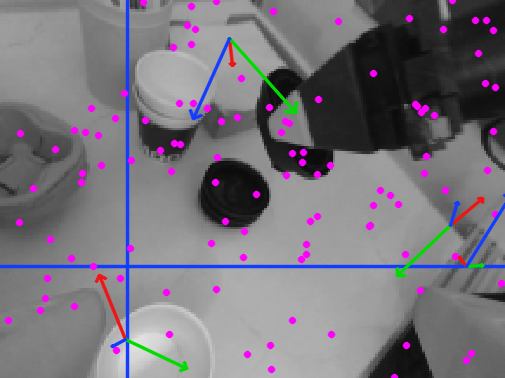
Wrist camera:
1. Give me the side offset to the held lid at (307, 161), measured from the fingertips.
Right: 1.4 in.
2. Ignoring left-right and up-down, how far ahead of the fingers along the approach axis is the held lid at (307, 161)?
5.5 in.
